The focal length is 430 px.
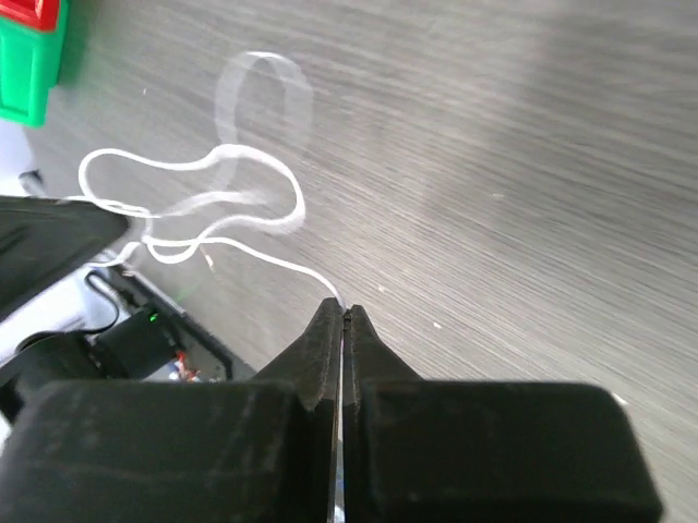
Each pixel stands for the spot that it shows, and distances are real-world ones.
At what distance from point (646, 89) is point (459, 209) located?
0.072 meters

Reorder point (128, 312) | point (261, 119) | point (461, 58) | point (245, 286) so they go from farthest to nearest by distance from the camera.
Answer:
1. point (128, 312)
2. point (245, 286)
3. point (261, 119)
4. point (461, 58)

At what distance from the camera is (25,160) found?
1.809 ft

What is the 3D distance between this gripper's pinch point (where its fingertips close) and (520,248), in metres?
0.073

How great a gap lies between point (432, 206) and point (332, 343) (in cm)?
9.5

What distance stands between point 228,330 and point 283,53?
253 millimetres

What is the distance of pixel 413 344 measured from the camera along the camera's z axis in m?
0.229

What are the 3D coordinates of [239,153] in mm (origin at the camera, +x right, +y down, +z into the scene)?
(-64, -62, 245)

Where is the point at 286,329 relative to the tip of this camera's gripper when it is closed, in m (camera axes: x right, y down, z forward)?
(-0.044, 0.031, 0.159)

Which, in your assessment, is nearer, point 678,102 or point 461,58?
point 678,102

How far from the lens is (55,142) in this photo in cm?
42.3

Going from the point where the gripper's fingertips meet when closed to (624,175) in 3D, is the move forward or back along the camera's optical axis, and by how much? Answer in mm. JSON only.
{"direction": "back", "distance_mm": 20}

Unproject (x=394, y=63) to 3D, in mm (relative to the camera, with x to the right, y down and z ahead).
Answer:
(16, -74, 159)

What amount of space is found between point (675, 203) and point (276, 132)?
16.9cm

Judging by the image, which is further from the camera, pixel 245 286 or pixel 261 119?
pixel 245 286

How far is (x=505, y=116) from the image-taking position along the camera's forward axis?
14.3 centimetres

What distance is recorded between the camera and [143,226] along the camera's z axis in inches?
15.09

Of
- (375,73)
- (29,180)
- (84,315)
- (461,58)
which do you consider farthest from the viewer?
(84,315)

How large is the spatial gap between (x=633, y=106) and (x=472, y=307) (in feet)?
0.328

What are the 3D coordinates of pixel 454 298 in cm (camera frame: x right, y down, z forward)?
(4.8, 1.7, 19.6)

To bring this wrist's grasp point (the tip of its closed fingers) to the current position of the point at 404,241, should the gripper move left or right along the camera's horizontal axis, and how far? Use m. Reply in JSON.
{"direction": "right", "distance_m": 0.028}

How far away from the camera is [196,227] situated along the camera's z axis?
1.050 feet

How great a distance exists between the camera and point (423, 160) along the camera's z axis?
0.171 metres

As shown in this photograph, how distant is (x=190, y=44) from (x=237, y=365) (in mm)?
275

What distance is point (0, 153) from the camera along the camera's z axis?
20.77 inches

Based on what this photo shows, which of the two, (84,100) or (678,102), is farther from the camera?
(84,100)

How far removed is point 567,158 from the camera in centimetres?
13.7
